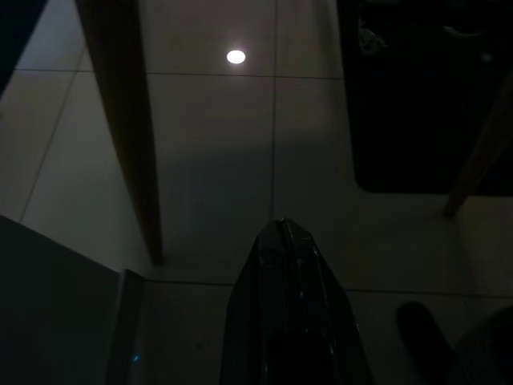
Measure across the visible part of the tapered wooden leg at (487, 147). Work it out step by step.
Physical span ≈ 4.1 cm
Opposite edges: (477, 142), (499, 153)
Span in pixels = sqrt((499 - 477)^2 + (153 - 142)^2) = 25 px
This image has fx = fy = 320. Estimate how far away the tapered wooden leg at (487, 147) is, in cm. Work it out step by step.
Depth = focal length * physical span / span in pixels = 320 * 4.1 / 25 = 52.5 cm
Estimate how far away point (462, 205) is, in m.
0.771
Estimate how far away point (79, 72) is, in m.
0.915
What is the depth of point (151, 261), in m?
0.694
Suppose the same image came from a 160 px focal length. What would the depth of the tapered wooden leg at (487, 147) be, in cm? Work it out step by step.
Depth = focal length * physical span / span in pixels = 160 * 4.1 / 25 = 26.2 cm
